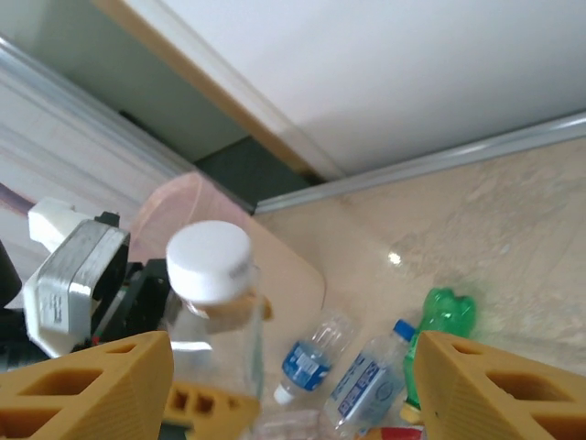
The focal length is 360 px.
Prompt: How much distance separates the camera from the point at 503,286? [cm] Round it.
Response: about 45 cm

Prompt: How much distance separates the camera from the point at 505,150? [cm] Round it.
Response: about 54 cm

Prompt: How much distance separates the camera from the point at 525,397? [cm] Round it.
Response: about 7 cm

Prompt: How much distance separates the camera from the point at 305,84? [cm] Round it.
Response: about 67 cm

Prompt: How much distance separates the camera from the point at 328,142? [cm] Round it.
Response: about 80 cm

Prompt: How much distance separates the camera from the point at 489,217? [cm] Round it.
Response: about 51 cm

